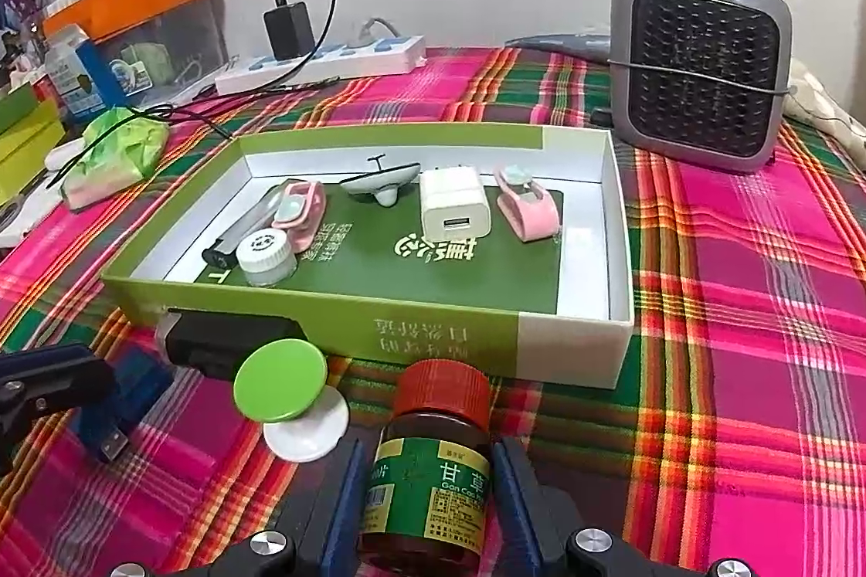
In this photo, the way the brown medicine bottle must go, left or right, to reach the green box at 575,345 is right.
Carrying the brown medicine bottle to the grey heater means a horizontal move to the right in the frame.
Pushing the brown medicine bottle to the white charger moves it, in depth from the camera, farther
the depth move for the brown medicine bottle to reach the grey heater, relative to the camera, is farther
Considering only the image's vertical axis, the way the grey heater lies from the green box at 575,345 is up.
Since the grey heater won't move, the white charger must go to the right in the image to meet it.
